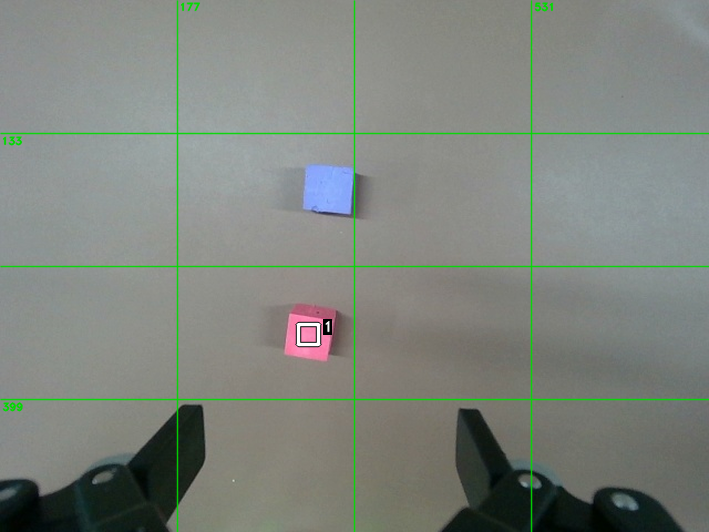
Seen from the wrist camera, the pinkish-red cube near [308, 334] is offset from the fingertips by 0.057 metres left.
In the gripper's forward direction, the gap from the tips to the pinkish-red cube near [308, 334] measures 0.412 metres.
